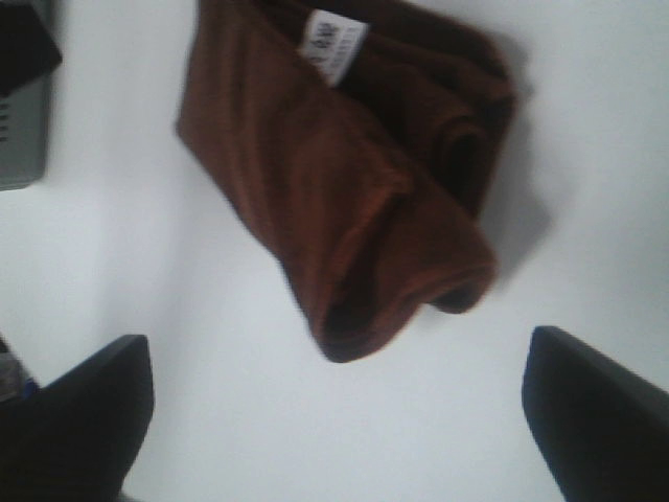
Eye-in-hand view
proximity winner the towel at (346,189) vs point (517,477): towel at (346,189)
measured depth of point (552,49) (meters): 0.197
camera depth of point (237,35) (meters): 0.207
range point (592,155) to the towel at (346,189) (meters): 0.093
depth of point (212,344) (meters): 0.372
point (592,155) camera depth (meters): 0.193
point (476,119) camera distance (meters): 0.189
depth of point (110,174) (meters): 0.434
